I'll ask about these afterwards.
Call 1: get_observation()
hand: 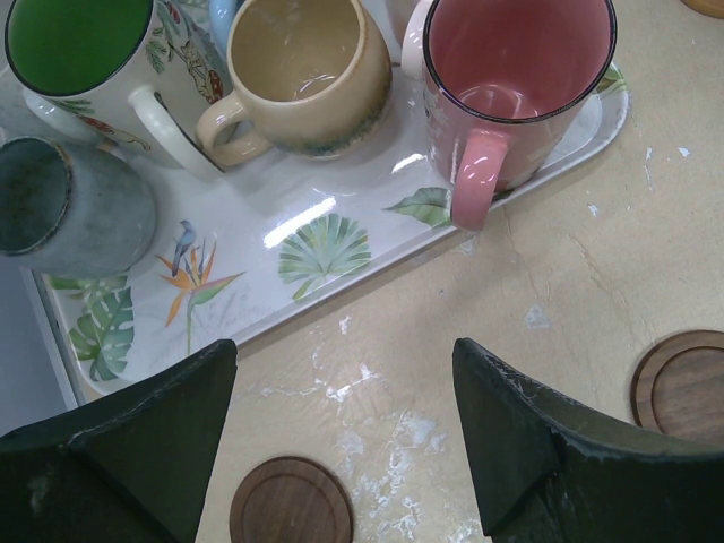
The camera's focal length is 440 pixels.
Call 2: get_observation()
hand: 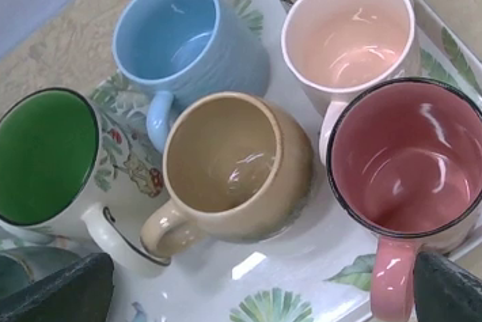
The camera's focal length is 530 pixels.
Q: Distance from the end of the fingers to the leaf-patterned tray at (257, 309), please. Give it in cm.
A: 26.3 centimetres
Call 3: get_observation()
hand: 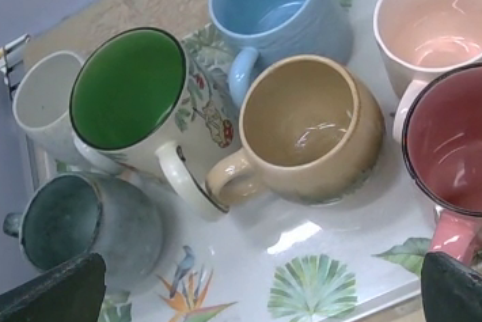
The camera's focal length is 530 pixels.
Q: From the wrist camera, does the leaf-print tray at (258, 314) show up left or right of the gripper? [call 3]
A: left
